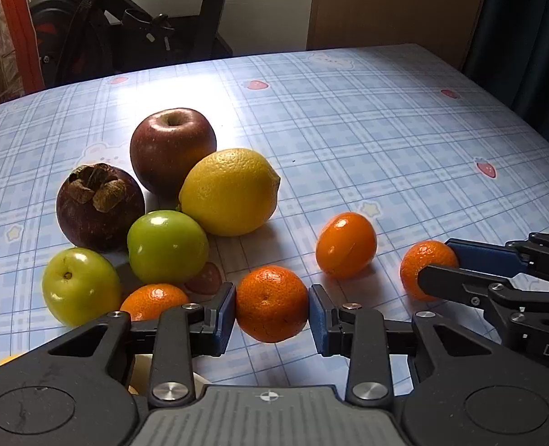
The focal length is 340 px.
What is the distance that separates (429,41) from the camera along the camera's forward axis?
52.9cm

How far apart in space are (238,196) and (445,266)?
0.12 meters

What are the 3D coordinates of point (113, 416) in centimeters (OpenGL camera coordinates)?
(-3.0, -3.7, -5.1)

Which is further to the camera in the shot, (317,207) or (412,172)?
(412,172)

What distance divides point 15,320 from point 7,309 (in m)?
0.01

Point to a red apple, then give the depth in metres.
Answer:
(173, 149), 0.210 metres

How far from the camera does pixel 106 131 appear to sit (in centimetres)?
29.9

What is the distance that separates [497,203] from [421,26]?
0.42m

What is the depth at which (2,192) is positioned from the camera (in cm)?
23.9

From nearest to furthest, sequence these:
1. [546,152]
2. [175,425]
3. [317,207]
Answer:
1. [175,425]
2. [317,207]
3. [546,152]

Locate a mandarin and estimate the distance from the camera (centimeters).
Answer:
(273, 303), 13.7 centimeters

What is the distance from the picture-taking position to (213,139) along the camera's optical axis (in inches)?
9.16

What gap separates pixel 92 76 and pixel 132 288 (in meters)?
1.08

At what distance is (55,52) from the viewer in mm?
875

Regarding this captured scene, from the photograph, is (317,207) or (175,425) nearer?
(175,425)

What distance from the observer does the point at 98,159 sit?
10.68 inches

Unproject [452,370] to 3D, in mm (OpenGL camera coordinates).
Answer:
(39, -33, -62)

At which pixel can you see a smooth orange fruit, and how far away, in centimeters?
[346,244], 19.6 centimeters

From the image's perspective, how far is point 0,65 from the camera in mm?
651

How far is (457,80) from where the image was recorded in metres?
0.44
